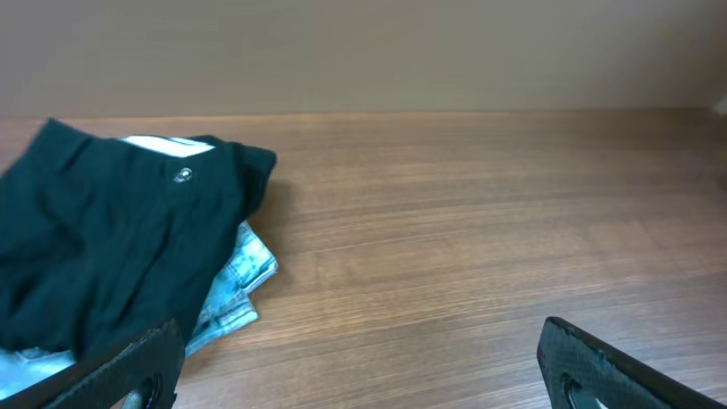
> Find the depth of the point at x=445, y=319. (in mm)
390 millimetres
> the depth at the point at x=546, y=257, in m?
0.468 metres
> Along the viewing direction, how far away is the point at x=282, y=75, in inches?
21.8 inches
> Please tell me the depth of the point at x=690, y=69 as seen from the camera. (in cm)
73.2 centimetres
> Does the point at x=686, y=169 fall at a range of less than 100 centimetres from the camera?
yes
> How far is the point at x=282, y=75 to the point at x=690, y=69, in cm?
80.1 centimetres
